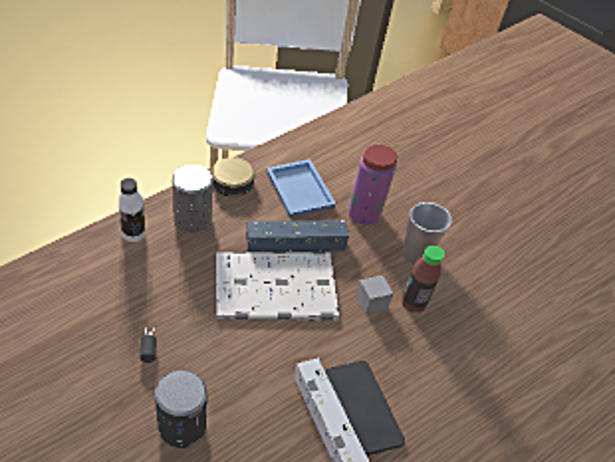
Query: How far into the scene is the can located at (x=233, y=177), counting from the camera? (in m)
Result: 1.35
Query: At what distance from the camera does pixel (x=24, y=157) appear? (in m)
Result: 2.69
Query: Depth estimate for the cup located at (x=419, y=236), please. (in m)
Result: 1.24
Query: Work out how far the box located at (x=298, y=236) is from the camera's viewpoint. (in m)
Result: 1.26
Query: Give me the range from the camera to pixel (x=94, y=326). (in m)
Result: 1.11
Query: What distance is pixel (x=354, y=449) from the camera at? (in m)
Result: 0.98
